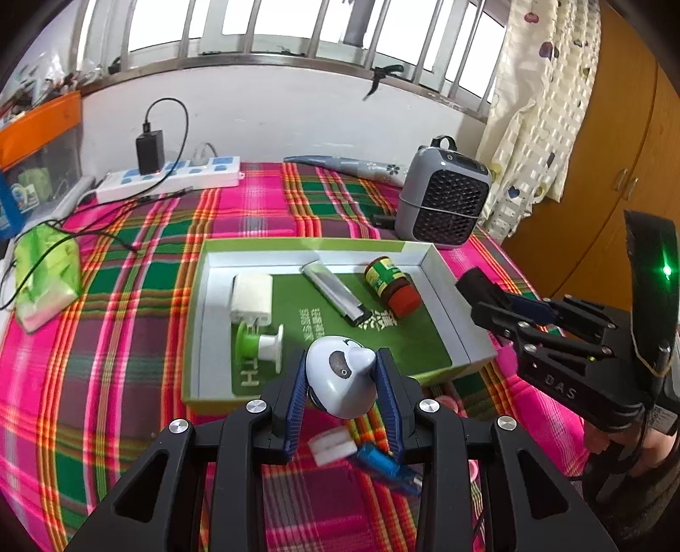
From the camera's point of view, is the point at <278, 112> or the point at <211, 218> farther away?
A. the point at <278, 112>
B. the point at <211, 218>
A.
From the camera's point of view, is the point at <279, 349> or the point at <414, 161> farther away?
A. the point at <414, 161>
B. the point at <279, 349>
A.
From the camera's point of view, is the point at <195, 405> or the point at <258, 302> farther away?
A. the point at <195, 405>
B. the point at <258, 302>
B.
Is the point at <244, 140> more distant from the camera than 34in?
A. No
B. Yes
A.
How far from the point at <279, 349> is the point at <258, 302>?
A. 1.8in
B. 0.4in
C. 0.8in
A.
